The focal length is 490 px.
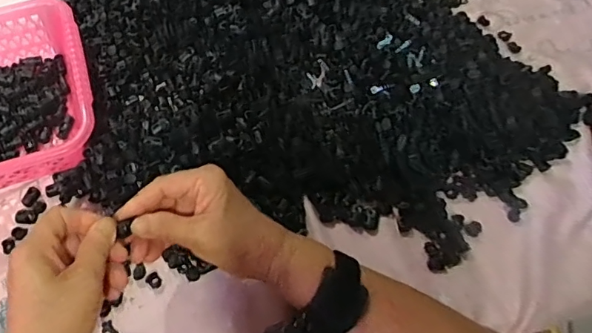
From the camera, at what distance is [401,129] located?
0.523 metres

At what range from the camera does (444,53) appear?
0.554 m

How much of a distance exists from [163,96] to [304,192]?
0.630 ft

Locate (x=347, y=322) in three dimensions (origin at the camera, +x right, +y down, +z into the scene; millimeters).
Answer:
(35, 116, 398)

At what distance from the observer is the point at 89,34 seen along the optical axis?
1.789 feet

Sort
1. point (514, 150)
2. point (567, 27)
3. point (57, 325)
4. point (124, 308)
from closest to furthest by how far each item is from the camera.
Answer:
point (57, 325) → point (124, 308) → point (514, 150) → point (567, 27)

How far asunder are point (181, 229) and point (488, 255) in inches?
11.32

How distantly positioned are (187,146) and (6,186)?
0.634 ft

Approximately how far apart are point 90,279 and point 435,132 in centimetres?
36.3

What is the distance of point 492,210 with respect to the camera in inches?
20.40

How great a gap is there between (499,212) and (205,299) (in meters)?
0.290

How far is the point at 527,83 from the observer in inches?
21.78

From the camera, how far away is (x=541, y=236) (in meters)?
0.510

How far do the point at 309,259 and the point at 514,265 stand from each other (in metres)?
0.207

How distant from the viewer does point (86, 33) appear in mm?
546

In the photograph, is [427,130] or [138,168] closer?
[138,168]

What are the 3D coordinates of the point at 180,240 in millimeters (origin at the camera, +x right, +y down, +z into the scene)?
(-89, 56, 371)

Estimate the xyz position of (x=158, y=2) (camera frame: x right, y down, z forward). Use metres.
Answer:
(-0.159, -0.190, 0.538)

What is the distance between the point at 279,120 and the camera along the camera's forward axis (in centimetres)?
52.7

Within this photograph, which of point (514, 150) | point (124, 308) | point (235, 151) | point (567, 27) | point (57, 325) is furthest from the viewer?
point (567, 27)

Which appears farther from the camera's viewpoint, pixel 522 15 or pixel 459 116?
pixel 522 15

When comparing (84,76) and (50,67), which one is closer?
(84,76)

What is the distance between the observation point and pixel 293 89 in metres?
0.551
